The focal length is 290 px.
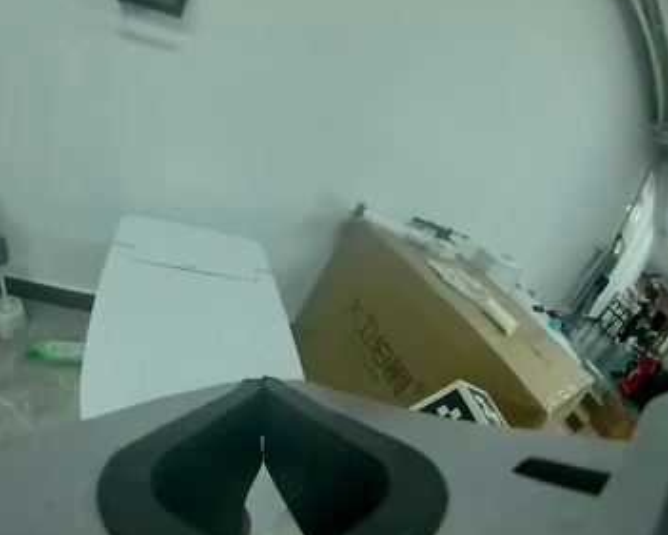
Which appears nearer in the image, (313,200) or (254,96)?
(254,96)

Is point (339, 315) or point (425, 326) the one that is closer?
point (425, 326)

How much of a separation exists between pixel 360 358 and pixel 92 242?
2.955ft

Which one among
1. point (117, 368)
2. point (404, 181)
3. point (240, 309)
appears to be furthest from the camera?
point (404, 181)

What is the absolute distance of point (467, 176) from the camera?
115.5cm

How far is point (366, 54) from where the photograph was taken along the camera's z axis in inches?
28.03

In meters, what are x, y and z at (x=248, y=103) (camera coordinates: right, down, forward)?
(-0.207, -0.434, 0.661)

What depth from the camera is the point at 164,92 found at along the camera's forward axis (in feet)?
1.796

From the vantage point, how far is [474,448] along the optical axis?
7.1 cm

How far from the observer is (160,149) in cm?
62.3

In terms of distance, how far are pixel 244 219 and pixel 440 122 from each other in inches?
29.72

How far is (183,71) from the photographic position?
0.541m

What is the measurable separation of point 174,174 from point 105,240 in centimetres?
31.7

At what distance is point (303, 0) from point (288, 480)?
884mm

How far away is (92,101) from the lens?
47.0 cm

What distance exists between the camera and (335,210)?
984mm

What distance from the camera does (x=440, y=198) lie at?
45.74 inches

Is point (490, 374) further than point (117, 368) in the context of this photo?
Yes

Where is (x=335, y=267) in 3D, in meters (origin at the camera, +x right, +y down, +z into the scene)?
(0.008, 0.000, 1.065)

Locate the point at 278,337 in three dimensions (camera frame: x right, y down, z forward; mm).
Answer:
(-104, 141, 558)

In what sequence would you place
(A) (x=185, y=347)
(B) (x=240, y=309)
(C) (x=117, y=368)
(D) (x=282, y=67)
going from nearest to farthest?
(C) (x=117, y=368)
(A) (x=185, y=347)
(B) (x=240, y=309)
(D) (x=282, y=67)

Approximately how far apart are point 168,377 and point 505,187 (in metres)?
1.503

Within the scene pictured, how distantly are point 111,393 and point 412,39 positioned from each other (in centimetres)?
110.5
